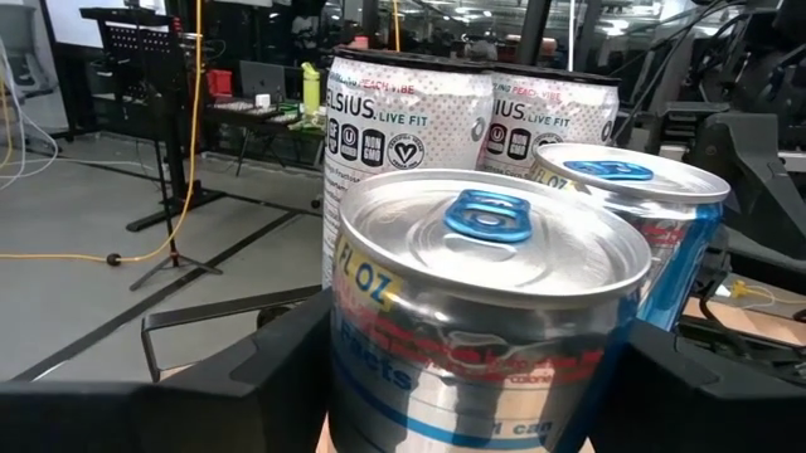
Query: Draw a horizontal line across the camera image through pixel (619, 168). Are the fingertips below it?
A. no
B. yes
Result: B. yes
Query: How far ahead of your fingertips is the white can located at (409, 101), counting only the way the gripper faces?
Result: 25 millimetres.
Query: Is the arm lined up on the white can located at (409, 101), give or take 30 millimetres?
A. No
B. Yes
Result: A. No
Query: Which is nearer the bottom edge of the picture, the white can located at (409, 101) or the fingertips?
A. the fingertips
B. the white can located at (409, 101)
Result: A. the fingertips
